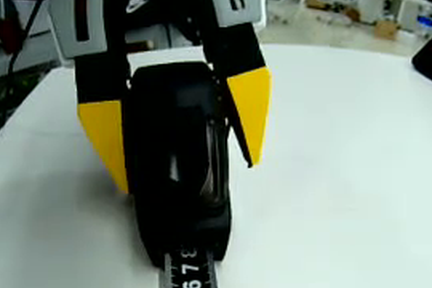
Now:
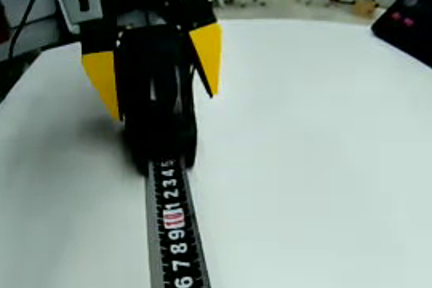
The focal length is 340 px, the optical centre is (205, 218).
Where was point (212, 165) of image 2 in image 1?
[241, 253]
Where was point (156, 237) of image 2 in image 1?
out of view
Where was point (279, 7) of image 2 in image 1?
[300, 25]
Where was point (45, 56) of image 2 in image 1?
[49, 81]
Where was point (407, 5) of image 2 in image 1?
out of view
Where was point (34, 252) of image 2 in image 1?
out of view
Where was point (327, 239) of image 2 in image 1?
out of view
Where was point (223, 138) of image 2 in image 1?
[255, 212]
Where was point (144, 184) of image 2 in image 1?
[156, 277]
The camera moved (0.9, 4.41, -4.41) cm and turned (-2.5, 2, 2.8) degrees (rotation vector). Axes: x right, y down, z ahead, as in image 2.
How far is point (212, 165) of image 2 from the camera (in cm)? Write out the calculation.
Match in image 1: (241, 253)
Lens distortion: small
Corrected for the turn = (241, 253) rotated by (2.5, -2, -2.8) degrees = (230, 236)
Shift in y = 236 − 165 = 71 px
Pixels from centre = 236 − 218 = 18 px
Depth = (focal length × move down − pixels from centre × move ahead) / shift = (340 × 4.41 − 18 × (-4.41)) / 71 = (1499.4 − (-79.38)) / 71 = 1578.78 / 71 = 22.2 cm
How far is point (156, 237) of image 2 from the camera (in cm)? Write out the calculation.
Match in image 1: out of view, so can't triangulate
Estimated depth ≈ 17.1 cm
